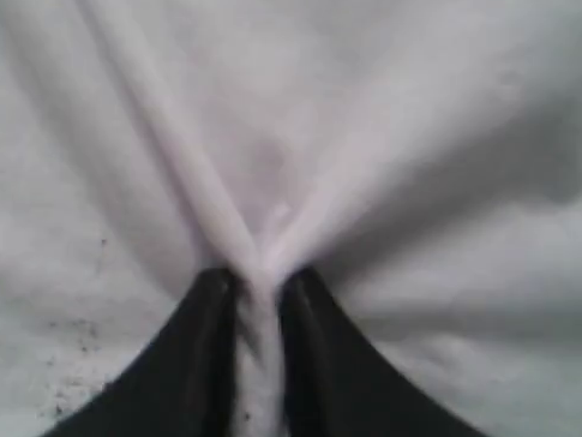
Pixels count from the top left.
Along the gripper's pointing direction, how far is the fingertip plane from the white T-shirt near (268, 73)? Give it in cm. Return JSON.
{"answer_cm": 1.3}
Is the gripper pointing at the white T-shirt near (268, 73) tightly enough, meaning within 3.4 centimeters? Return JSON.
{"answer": false}
